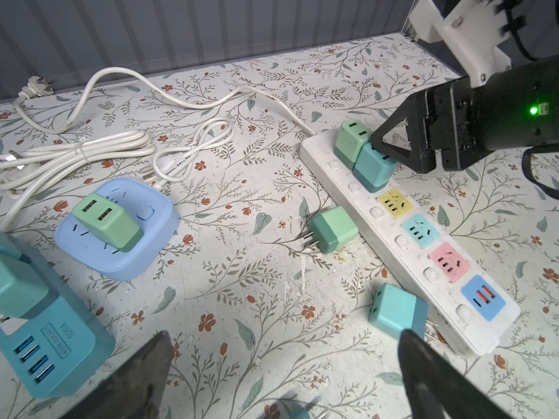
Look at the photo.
### When swapping the green plug at pixel column 101, row 215 and the white power strip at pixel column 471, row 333, which object travels toward the right of the frame: the white power strip or the green plug at pixel column 101, row 215?
The green plug

### If the green plug at pixel column 101, row 215 slides right in the image, does the sideways gap between it and the white power strip get smaller?
Yes

### If a banner gradually covered the image from the top down, which of the green plug at pixel column 101, row 215 or the teal plug at pixel column 399, row 311 would be hidden first?
The green plug

